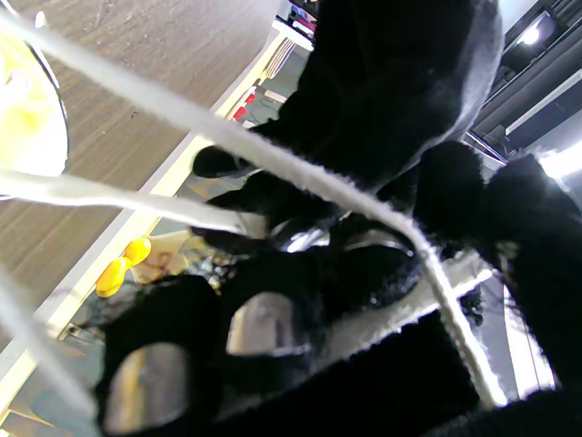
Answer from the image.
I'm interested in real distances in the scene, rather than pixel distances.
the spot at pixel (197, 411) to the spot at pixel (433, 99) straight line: 10.4 cm
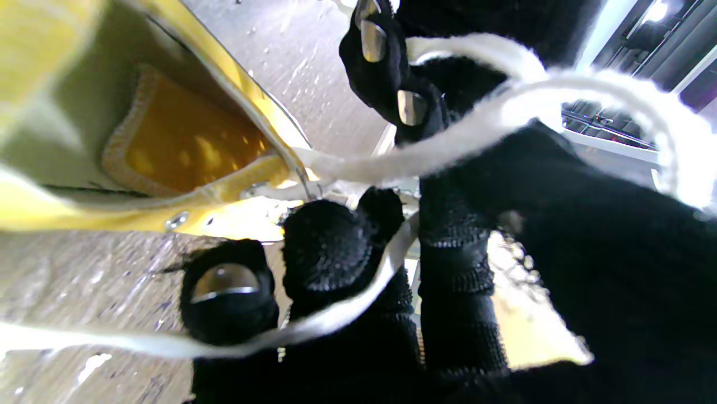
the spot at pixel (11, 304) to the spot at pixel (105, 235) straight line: 3.6 cm
